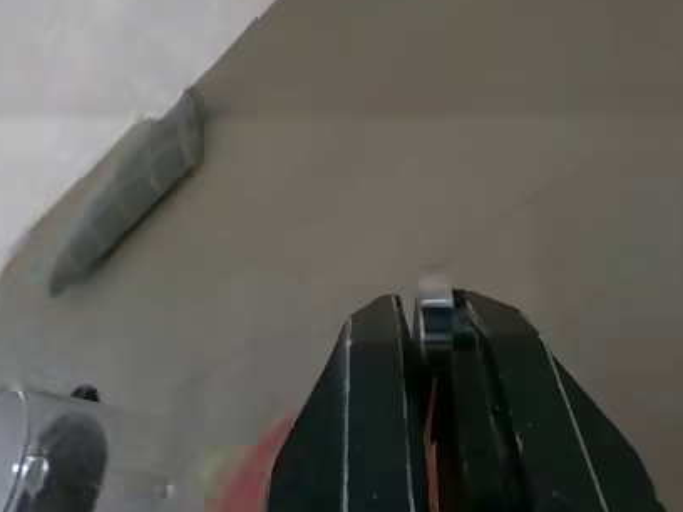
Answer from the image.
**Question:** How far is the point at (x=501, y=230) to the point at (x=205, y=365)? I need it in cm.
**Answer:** About 20.7 cm apart.

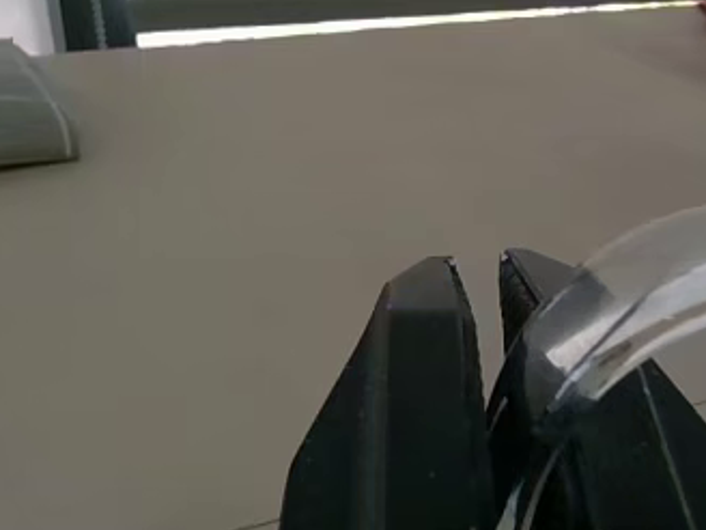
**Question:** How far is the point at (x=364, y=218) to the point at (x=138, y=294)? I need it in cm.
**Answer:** About 7.8 cm apart.

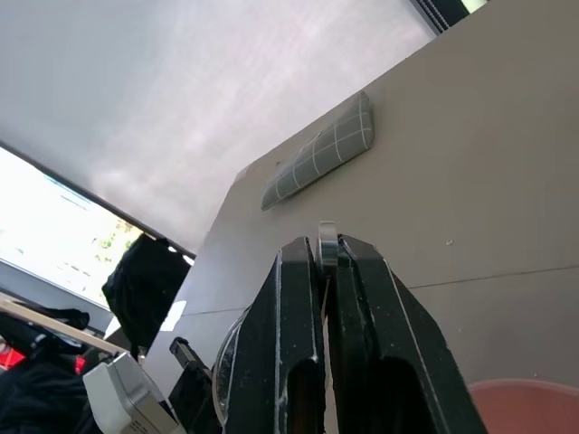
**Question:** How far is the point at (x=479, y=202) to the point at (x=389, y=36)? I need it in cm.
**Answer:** About 51.7 cm apart.

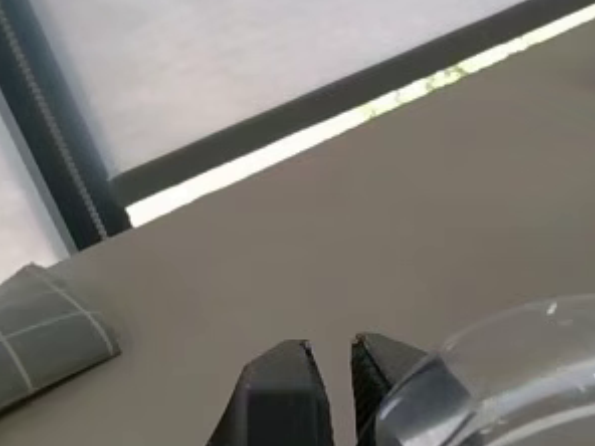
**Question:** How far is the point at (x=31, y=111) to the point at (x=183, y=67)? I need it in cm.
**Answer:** About 12.9 cm apart.

